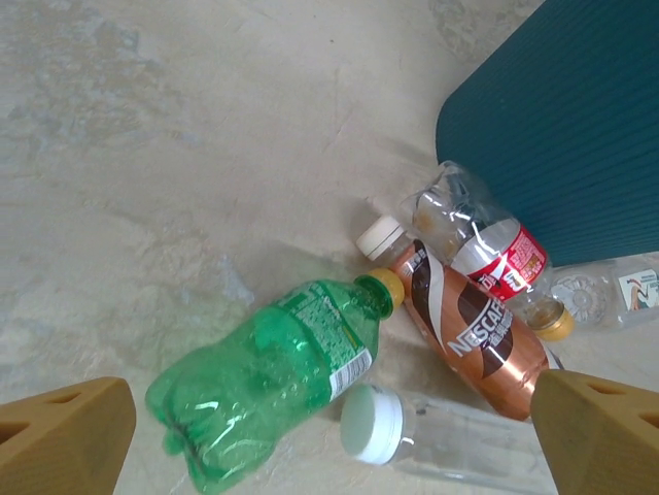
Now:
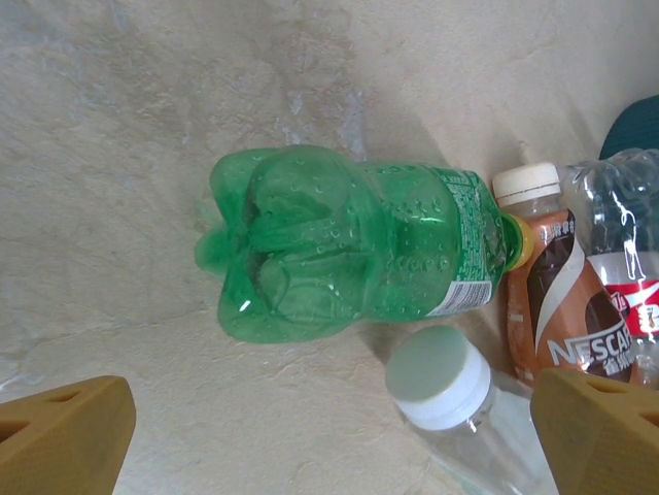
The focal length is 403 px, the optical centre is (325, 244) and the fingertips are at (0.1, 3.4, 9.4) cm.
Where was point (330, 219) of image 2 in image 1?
[220, 407]
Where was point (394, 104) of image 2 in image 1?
[254, 245]
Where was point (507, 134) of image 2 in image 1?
[352, 201]
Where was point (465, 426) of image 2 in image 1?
[404, 443]
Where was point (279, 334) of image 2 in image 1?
[236, 478]
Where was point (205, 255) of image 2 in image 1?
[169, 450]
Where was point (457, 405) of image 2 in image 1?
[387, 438]
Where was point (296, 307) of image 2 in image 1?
[232, 463]
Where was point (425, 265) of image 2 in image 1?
[303, 380]
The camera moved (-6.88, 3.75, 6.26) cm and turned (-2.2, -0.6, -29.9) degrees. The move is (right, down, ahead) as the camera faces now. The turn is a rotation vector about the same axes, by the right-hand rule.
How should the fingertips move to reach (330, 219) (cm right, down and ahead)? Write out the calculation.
Same point in image 1: (220, 407)
Lens distortion: small
Without the rotation = (220, 407) rotated by (2.2, 0.6, 29.9) degrees = (163, 318)
Disparity in x = 163 - 330 = -167 px
Pixels from centre = 163 - 325 = -162 px
Depth = (focal length · move right - pixels from centre · move ahead) / disparity = (403 · (-6.88) - (-162) · 6.26) / (-167) = (-2772.64 - (-1014.12)) / (-167) = -1758.52 / (-167) = 10.5 cm
Right of the camera = (x - centre x) · depth / focal length = (330 - 325) · 10.5 / 403 = 0.1 cm
Down from the camera = (y - centre y) · depth / focal length = (219 - 244) · 10.5 / 403 = -0.7 cm
Offset = (right, down, depth) - fingertips = (0.1, -0.7, 10.5) - (0.1, 3.4, 9.4) = (0.0, -4.1, 1.1) cm
Between the fingers? no
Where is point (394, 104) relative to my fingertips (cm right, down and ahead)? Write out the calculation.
Same point in image 1: (254, 245)
Lens distortion: small
Without the rotation = (254, 245) rotated by (2.2, 0.6, 29.9) degrees = (271, 196)
Disparity in x = 271 - 394 = -123 px
Pixels from centre = 271 - 325 = -54 px
Depth = (focal length · move right - pixels from centre · move ahead) / disparity = (403 · (-6.88) - (-54) · 6.26) / (-123) = (-2772.64 - (-338.04)) / (-123) = -2434.6 / (-123) = 19.8 cm
Right of the camera = (x - centre x) · depth / focal length = (394 - 325) · 19.8 / 403 = 3.4 cm
Down from the camera = (y - centre y) · depth / focal length = (104 - 244) · 19.8 / 403 = -6.9 cm
Offset = (right, down, depth) - fingertips = (3.4, -6.9, 19.8) - (0.1, 3.4, 9.4) = (3.3, -10.3, 10.4) cm
Between the fingers? no
